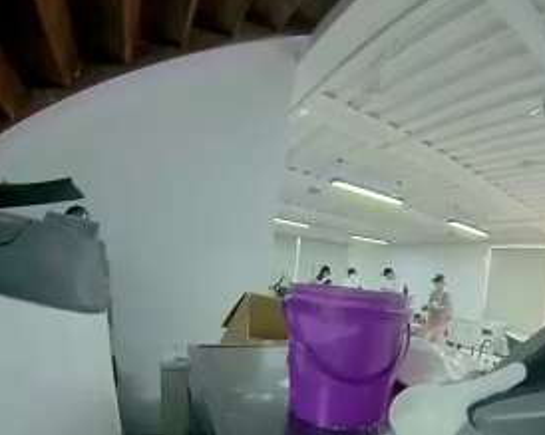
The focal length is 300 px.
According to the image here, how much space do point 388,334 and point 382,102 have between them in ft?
8.414

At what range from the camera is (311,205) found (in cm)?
507.4

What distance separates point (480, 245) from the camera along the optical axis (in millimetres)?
4549

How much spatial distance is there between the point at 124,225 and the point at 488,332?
538.4cm

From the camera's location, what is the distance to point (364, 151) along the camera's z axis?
3.310 meters

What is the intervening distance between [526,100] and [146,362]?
9.756 ft

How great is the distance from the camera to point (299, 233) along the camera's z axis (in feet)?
17.999

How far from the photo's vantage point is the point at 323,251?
213.98 inches

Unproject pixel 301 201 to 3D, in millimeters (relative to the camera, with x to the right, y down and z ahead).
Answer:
(458, -265, 5000)

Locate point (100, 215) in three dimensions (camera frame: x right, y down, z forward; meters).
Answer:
(-0.793, -0.040, 1.401)

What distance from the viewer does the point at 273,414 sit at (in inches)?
12.29

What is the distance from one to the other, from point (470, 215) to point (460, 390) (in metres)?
5.119

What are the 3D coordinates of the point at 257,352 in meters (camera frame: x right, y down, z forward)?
(-0.041, 0.283, 0.605)

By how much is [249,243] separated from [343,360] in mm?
1445

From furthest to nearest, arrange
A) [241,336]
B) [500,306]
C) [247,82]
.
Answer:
1. [500,306]
2. [247,82]
3. [241,336]

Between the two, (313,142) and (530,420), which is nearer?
(530,420)

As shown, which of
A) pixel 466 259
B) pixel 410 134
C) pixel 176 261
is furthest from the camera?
pixel 466 259

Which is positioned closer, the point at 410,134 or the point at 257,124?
the point at 257,124

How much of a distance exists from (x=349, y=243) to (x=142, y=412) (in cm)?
471.4

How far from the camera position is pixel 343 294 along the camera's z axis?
11.54 inches

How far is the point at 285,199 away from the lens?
5.032 meters

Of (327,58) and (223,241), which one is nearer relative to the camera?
(223,241)

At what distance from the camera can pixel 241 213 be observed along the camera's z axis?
1705 mm
